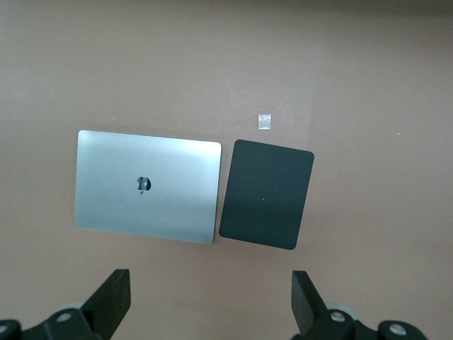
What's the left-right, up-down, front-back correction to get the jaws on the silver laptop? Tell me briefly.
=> Approximately 15.5 cm to the left, 0.0 cm up and 40.4 cm forward.
